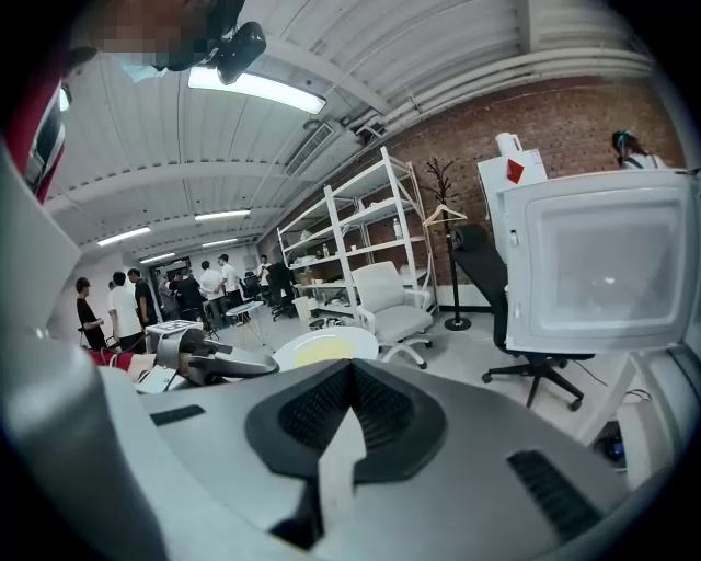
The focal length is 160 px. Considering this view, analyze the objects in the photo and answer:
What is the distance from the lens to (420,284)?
1818 millimetres

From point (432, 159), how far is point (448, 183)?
0.367 metres

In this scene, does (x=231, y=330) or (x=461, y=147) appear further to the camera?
(x=231, y=330)

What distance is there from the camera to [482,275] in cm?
73.2

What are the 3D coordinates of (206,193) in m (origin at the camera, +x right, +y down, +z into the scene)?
(-2.971, -1.725, 2.576)

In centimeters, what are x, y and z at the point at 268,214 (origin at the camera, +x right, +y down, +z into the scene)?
(-236.0, -182.0, 439.7)

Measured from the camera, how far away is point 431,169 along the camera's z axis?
1.661m

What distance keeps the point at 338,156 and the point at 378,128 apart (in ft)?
2.411

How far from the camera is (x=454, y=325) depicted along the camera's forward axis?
1.511 meters

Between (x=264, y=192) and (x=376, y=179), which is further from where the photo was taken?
(x=264, y=192)

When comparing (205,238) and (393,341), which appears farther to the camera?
(205,238)

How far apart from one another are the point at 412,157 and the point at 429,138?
32.1 centimetres

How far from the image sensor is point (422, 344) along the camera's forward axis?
4.631ft

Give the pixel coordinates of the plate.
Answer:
(325, 347)

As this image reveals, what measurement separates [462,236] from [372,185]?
164.5 centimetres

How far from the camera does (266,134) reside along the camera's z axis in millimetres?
1753

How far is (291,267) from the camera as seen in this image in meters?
3.332

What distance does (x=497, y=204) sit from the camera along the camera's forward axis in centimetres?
90.9
